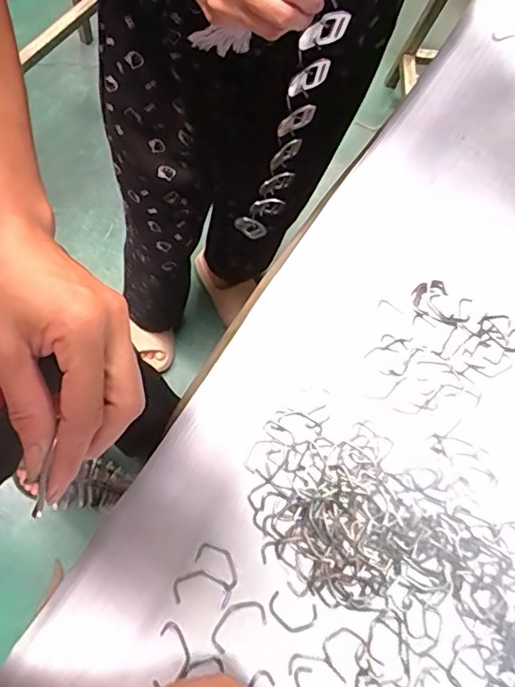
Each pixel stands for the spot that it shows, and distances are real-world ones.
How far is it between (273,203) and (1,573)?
88.8 cm

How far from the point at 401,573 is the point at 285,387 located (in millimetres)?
140

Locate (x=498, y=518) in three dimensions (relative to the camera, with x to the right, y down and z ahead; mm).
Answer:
(166, 115, 445)

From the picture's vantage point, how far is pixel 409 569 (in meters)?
0.422

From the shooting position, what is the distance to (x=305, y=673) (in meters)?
0.402

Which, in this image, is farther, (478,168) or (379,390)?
(478,168)

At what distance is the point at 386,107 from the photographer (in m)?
1.529

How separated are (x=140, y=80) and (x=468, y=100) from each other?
0.344m

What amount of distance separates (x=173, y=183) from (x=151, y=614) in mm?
450

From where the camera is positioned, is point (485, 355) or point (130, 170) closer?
point (485, 355)

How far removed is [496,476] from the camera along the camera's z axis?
45.3cm

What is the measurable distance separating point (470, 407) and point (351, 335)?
0.336 ft

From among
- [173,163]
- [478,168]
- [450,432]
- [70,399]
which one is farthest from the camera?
[173,163]

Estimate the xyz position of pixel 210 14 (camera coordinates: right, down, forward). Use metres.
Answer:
(-0.031, -0.227, 0.330)

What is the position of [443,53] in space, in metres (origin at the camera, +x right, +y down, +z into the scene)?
(0.201, -0.315, 0.556)

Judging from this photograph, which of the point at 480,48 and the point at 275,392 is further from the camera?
the point at 480,48

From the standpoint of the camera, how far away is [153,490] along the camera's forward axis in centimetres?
41.1

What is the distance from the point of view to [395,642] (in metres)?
0.415

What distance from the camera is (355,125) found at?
1.472 m

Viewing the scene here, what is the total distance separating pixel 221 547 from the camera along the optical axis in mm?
411

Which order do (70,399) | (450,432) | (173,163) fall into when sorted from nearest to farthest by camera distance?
(70,399)
(450,432)
(173,163)

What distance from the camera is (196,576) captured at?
0.403m

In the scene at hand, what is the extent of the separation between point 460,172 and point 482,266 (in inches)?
3.97
